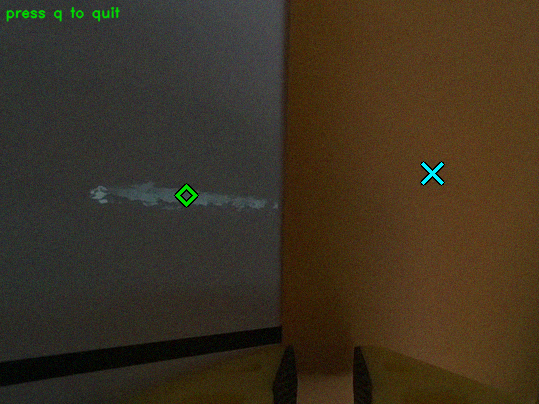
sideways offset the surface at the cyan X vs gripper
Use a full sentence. Centering the tool tip on the surface at the cyan X calls for a sideways translation of 3.1 cm to the right.
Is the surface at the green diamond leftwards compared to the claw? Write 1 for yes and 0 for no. 1
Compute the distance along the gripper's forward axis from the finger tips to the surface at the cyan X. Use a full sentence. The surface at the cyan X lies ahead of the gripper tips, along the gripper axis, by 4.0 cm.
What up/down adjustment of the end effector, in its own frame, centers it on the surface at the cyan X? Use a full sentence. Looking through the wrist camera, the vertical separation between the gripper's forward line and the surface at the cyan X is 3.2 cm up.
